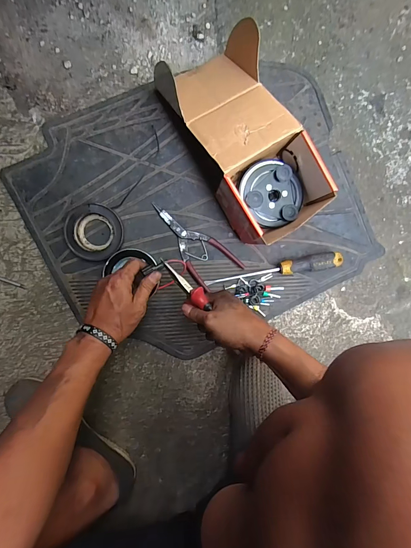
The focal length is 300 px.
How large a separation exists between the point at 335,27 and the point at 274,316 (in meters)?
0.526

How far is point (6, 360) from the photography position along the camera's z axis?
541mm

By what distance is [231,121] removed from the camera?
0.455 meters

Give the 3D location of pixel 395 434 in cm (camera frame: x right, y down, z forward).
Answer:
(7.9, 6.7, 12.6)

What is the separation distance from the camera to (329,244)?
57.0cm

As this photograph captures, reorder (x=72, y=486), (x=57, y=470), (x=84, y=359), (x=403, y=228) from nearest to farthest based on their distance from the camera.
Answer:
(x=57, y=470) → (x=84, y=359) → (x=72, y=486) → (x=403, y=228)

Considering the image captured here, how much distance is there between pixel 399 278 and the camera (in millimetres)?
598

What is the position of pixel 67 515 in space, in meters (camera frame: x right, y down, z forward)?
(-0.189, 0.330, 0.413)

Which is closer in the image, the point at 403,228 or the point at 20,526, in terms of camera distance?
the point at 20,526

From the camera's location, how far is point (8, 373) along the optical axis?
1.783 feet

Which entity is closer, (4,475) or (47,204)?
(4,475)

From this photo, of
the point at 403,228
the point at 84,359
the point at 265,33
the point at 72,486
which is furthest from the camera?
the point at 403,228

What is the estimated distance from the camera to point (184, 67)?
52.6 cm

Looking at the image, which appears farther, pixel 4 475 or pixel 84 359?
pixel 84 359

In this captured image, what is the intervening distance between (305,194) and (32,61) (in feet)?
1.695

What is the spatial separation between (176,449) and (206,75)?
65.7 centimetres

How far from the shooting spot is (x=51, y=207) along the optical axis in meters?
0.524

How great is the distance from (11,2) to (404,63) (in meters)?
0.686

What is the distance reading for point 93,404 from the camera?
1.800 ft

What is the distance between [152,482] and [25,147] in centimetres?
63.4

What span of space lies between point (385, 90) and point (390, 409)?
0.629 meters

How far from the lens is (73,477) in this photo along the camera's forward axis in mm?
448

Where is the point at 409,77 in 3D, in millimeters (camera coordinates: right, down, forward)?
(377, -362, 559)
